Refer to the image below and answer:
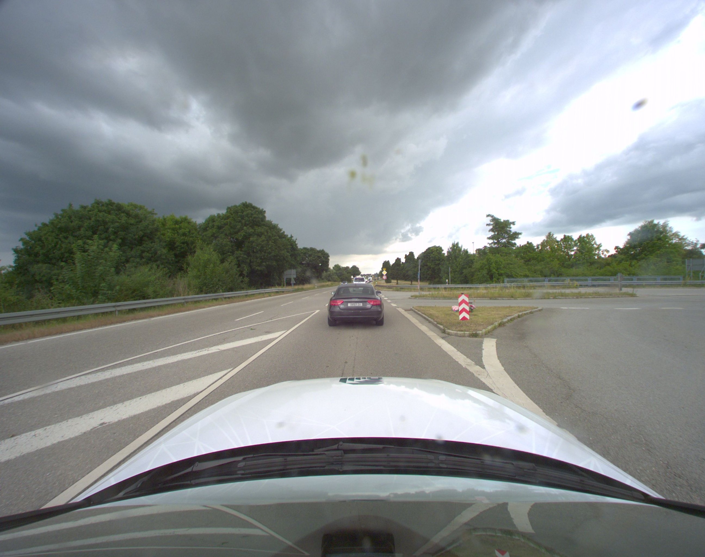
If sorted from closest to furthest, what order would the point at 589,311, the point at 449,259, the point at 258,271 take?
the point at 589,311
the point at 258,271
the point at 449,259

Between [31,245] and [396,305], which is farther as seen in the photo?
[31,245]

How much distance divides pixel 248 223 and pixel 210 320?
25.6 meters

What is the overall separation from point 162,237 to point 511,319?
40.2 meters

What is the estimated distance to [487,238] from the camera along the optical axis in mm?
37213

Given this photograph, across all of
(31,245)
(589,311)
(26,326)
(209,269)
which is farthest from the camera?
(31,245)

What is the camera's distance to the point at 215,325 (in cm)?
918

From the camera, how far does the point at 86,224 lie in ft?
75.8

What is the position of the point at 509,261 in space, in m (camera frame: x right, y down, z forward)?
(18.86, -1.90, 32.65)

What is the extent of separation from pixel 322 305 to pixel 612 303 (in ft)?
56.6

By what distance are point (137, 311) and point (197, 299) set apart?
3.88m

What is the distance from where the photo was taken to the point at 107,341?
6.88m

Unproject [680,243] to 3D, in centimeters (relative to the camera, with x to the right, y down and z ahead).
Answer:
(4660, -476, 3800)

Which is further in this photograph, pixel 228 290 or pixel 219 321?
pixel 228 290

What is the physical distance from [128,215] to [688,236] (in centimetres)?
7329

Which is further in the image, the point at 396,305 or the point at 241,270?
the point at 241,270

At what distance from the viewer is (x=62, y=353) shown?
19.1 ft

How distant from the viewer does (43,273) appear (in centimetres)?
2167

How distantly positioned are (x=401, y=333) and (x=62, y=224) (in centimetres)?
3098

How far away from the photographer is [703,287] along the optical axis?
85.0ft

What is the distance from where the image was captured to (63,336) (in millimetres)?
7627

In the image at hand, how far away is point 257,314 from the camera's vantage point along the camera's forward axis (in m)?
12.1

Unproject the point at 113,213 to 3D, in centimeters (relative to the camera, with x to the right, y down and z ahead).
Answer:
(-2399, -612, 2594)
